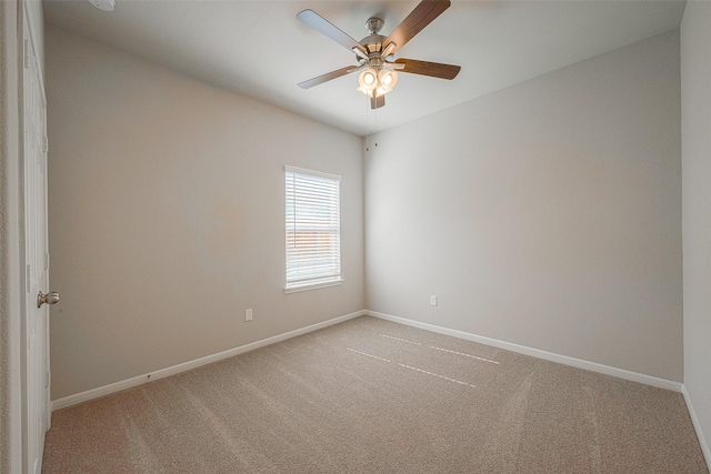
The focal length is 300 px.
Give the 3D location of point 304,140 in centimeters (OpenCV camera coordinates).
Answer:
(-64, -122, 381)

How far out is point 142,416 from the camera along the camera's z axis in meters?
2.07

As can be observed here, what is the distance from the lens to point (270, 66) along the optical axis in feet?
8.87

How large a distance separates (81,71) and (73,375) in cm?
226

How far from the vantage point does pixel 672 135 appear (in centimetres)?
232

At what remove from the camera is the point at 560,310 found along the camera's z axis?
287 cm

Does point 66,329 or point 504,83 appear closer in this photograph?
point 66,329

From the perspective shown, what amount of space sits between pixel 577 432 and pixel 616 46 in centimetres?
295

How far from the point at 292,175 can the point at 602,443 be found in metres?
3.53

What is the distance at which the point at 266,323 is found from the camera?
11.2ft

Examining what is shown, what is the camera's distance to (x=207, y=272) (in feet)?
9.63

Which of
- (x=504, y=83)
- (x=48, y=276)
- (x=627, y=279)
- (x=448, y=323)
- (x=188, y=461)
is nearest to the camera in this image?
(x=188, y=461)

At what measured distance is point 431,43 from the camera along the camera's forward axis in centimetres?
243

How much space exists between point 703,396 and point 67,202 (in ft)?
14.2

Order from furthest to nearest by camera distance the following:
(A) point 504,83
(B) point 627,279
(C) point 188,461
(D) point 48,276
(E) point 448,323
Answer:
1. (E) point 448,323
2. (A) point 504,83
3. (B) point 627,279
4. (D) point 48,276
5. (C) point 188,461

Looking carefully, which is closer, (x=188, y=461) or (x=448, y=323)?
(x=188, y=461)

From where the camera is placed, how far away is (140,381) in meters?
2.51

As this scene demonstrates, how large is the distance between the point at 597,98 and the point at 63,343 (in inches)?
184

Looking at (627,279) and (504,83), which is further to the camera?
(504,83)

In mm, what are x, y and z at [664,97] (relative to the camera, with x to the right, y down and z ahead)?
(2393, -1083, 2346)

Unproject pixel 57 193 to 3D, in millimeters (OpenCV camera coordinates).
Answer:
(-2119, -308, 2154)

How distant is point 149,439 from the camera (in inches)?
72.9

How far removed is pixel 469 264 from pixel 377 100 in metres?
2.07
